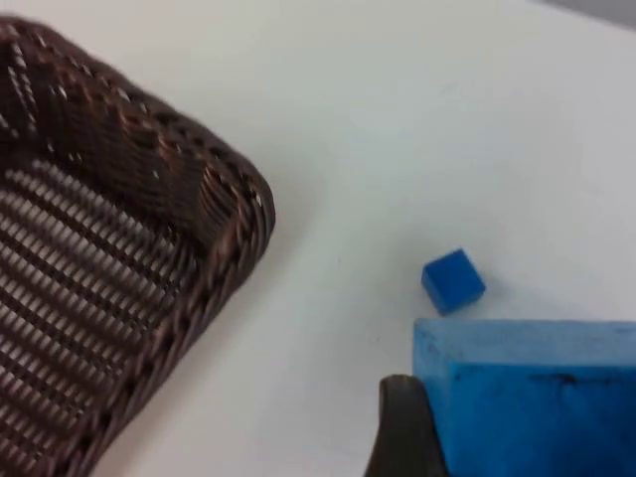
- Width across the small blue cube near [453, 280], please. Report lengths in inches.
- 1.4 inches
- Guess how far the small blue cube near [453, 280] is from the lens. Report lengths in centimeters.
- 37.6 centimeters
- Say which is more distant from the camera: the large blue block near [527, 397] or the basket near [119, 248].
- the basket
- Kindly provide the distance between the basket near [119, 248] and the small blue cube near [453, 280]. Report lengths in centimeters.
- 22.2 centimeters
